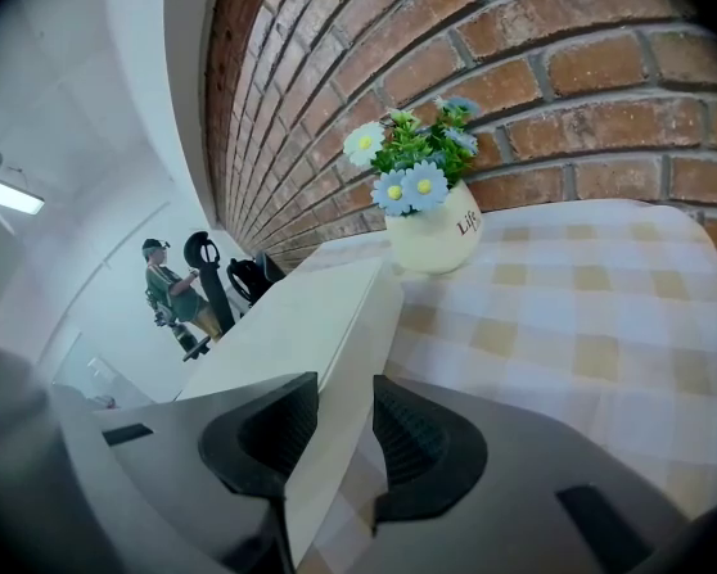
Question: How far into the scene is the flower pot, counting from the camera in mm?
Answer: 193 millimetres.

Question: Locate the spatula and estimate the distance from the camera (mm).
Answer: I can't answer that: there isn't a spatula in the photo.

